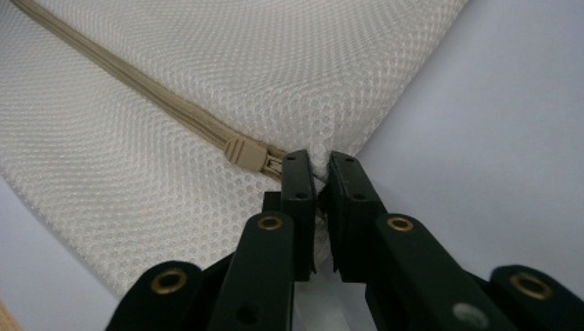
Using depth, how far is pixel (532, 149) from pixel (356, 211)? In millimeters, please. 94
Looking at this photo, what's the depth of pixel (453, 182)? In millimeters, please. 118
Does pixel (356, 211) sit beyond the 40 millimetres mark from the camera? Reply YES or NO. YES.
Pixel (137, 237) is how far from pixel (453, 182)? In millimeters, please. 128
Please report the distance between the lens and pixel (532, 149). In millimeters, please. 119
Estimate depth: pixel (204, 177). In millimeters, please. 128
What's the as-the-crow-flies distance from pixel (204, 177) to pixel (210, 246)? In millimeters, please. 31
